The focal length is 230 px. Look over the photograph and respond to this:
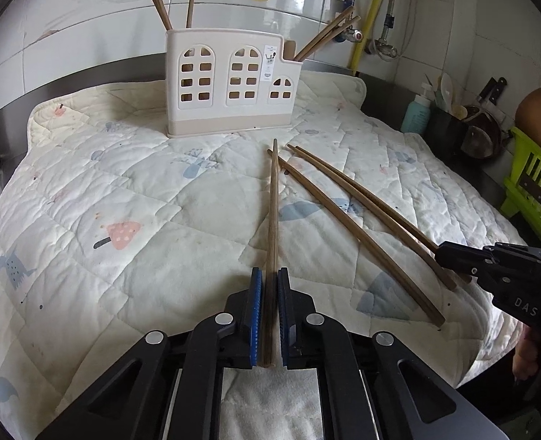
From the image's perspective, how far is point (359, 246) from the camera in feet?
0.52

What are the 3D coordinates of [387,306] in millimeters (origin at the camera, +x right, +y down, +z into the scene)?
(74, 55, 122)

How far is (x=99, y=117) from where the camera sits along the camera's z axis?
28.8 centimetres

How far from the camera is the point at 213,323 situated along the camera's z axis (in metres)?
0.08

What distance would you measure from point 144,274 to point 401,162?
351 mm

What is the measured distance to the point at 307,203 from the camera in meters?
0.19

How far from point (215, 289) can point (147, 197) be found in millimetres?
104

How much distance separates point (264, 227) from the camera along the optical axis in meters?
0.16

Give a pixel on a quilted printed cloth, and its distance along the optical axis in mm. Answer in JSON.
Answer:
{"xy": [122, 200], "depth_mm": 160}

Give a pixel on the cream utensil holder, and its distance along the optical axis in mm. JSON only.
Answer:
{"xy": [232, 90], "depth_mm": 252}

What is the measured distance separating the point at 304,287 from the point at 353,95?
556 millimetres

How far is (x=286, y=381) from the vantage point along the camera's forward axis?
86 mm

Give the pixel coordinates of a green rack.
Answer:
(516, 169)

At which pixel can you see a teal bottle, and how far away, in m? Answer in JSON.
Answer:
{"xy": [417, 114], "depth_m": 0.445}

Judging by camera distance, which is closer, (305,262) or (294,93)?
(305,262)

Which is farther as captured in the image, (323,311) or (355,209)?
(355,209)

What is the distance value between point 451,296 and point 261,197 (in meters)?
0.18

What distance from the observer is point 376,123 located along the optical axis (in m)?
0.46

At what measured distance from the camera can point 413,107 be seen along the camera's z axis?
447 mm

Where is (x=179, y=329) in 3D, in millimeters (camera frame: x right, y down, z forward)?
(-46, 56, 99)

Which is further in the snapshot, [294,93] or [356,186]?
[294,93]
